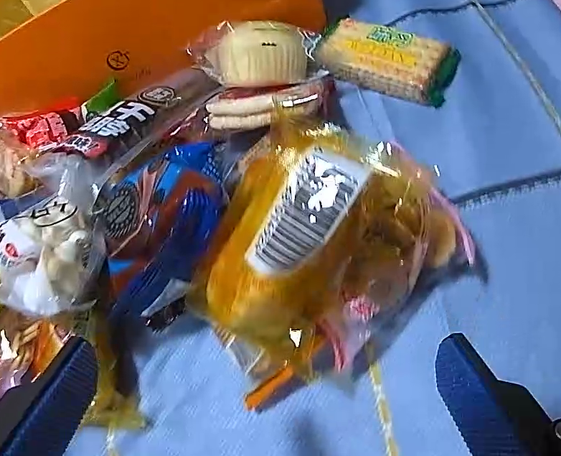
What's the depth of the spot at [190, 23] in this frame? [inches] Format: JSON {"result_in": 11.5}
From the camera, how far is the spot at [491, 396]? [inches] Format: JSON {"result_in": 3.2}
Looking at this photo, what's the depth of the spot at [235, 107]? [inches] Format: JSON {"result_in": 9.9}
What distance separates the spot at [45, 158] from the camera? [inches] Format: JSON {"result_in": 8.7}
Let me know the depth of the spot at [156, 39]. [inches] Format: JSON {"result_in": 11.8}
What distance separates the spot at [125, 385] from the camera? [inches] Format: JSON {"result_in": 9.5}
